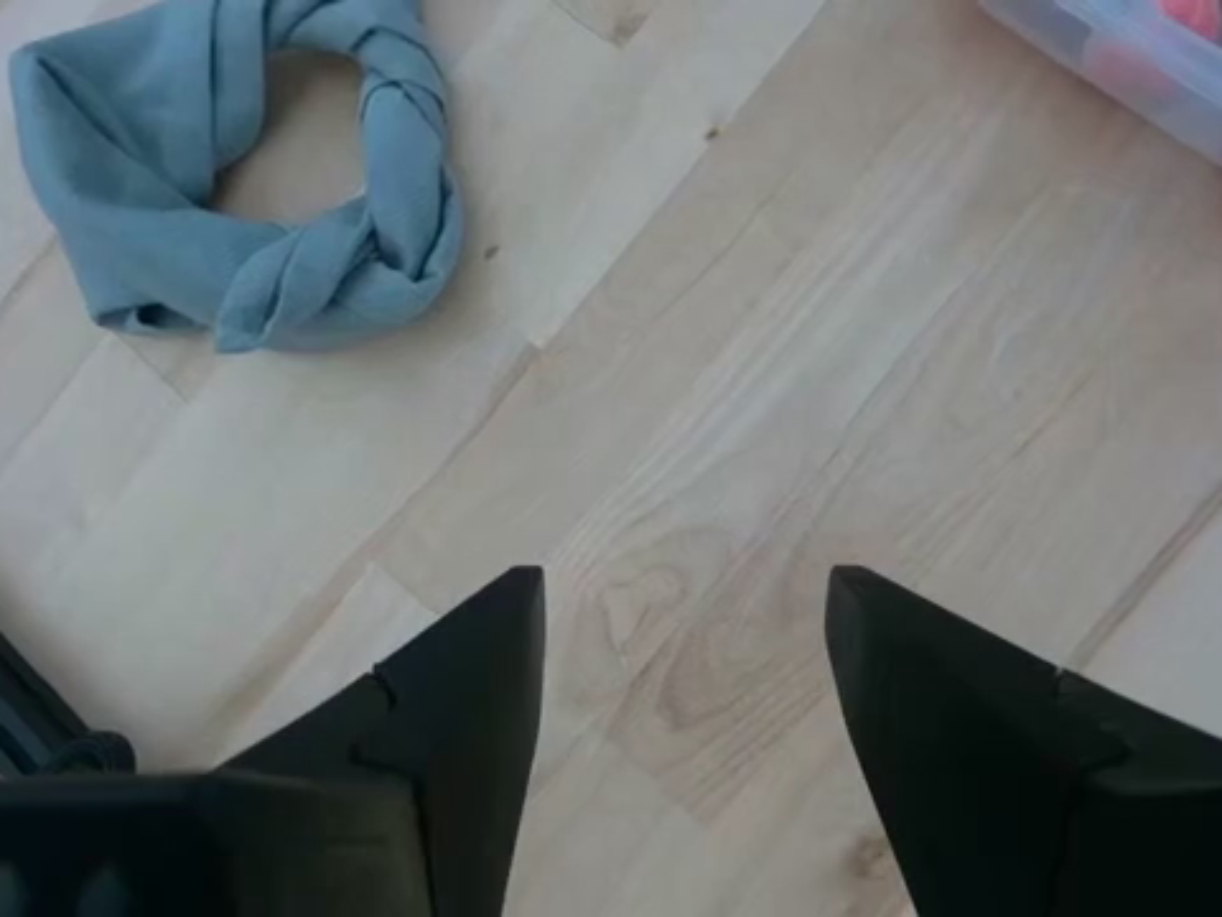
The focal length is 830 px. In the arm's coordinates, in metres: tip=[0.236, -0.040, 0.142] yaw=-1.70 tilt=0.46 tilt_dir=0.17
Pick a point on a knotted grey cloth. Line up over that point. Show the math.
Knotted grey cloth: at (138, 90)
Where the gripper would land: (720, 569)
Offset right in the picture ≈ -0.198 m
Offset up in the picture ≈ 0.165 m
Picture right, in the arm's axes = (cos(yaw), sin(yaw)) = (cos(-1.70), sin(-1.70)) = (-0.129, -0.992)
Picture up, in the arm's axes = (-sin(yaw), cos(yaw)) = (0.992, -0.129)
Move = offset right × picture right + offset up × picture up = -0.198 × (-0.129, -0.992) + 0.165 × (0.992, -0.129) = (0.189, 0.175) m
New position = tip + move = (0.236, -0.040) + (0.189, 0.175) = (0.425, 0.135) m
Length of the move = √(0.189² + 0.175²) = 0.258 m
Lined up before the move (within 0.02 m)? 0.258 ≥ 0.02, so no
